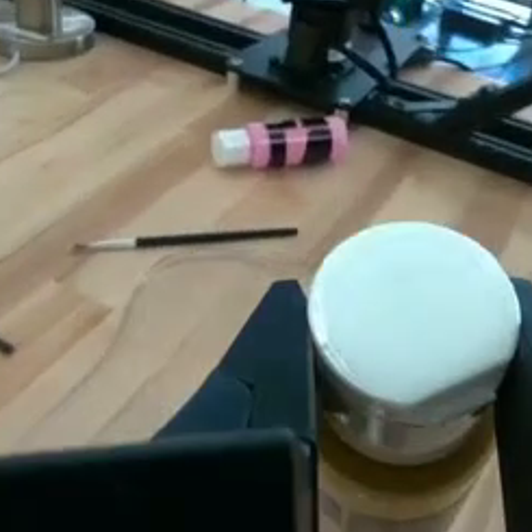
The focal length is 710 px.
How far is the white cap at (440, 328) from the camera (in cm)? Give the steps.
Real size ≈ 2.6 cm
Edge pixels: (312, 293), (515, 349)
Size in pixels = sqrt((515 - 312)^2 + (349 - 293)^2) = 211 px
Depth = focal length * real size / size in pixels = 710 * 2.6 / 211 = 8.7 cm
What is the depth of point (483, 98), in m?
0.560
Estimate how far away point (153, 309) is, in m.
0.398
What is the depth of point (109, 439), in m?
0.325
